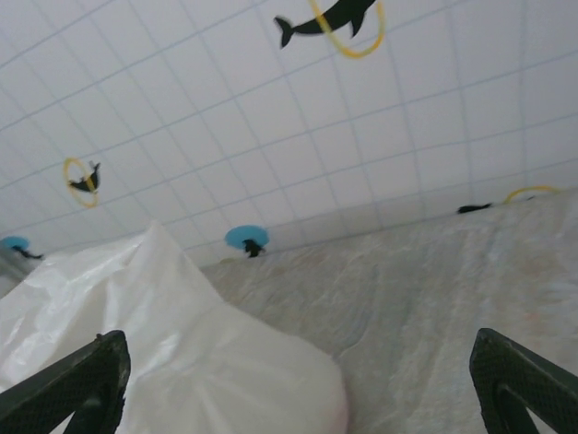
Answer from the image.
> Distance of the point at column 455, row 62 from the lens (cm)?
43.1 centimetres or so.
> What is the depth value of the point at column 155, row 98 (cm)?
About 52.6 centimetres from the camera.
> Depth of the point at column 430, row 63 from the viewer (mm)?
437 millimetres.
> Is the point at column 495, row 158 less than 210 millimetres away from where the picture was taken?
no
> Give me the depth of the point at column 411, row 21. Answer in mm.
Estimated at 412 millimetres.
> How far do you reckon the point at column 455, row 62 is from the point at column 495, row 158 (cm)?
I'd say 15.4 centimetres.
